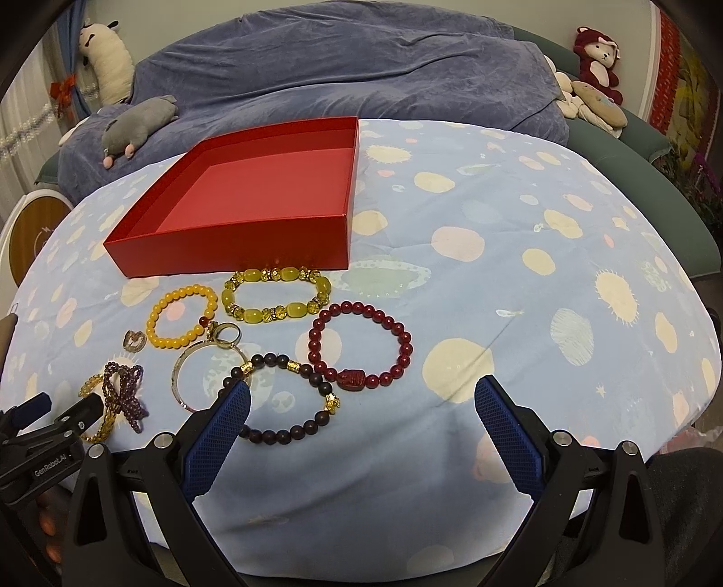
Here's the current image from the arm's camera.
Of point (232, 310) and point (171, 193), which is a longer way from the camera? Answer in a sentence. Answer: Point (171, 193) is farther.
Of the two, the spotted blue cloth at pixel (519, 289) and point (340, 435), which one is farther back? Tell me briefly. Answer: Probably the spotted blue cloth at pixel (519, 289).
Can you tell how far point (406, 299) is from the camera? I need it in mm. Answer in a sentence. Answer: The camera is 193 mm from point (406, 299).
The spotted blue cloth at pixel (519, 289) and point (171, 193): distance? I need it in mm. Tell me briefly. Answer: approx 401 mm
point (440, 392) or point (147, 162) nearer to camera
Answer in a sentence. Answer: The nearer one is point (440, 392).
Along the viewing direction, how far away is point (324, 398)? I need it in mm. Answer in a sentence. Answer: The depth is 153 mm.
